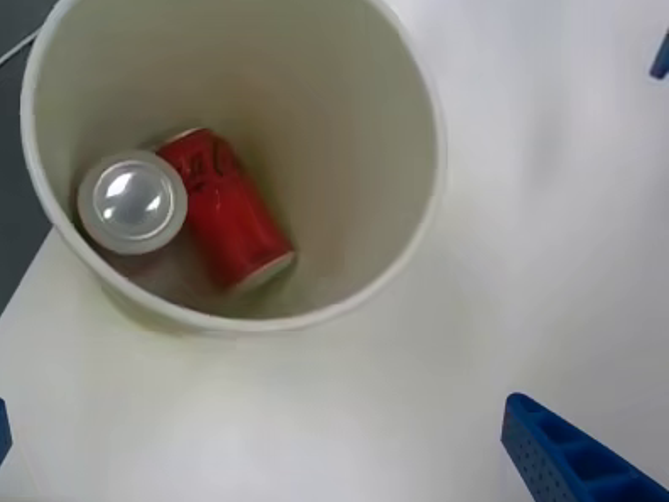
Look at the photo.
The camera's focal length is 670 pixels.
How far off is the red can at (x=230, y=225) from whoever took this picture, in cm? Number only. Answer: 47.2
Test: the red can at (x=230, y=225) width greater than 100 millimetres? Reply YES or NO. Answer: NO
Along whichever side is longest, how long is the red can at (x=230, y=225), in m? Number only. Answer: 0.126
